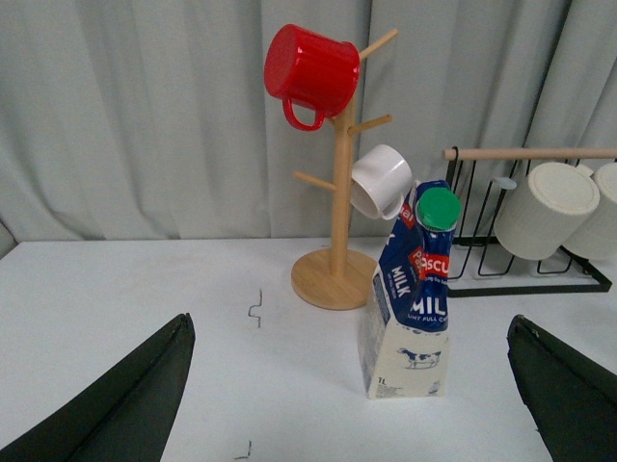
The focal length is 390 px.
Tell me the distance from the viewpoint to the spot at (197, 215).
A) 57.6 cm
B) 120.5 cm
A)
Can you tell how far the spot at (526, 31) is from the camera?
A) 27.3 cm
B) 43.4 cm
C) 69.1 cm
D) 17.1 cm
B)
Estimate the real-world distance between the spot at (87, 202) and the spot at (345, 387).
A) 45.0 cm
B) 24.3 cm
A)
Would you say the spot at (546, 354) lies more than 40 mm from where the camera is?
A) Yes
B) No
A)
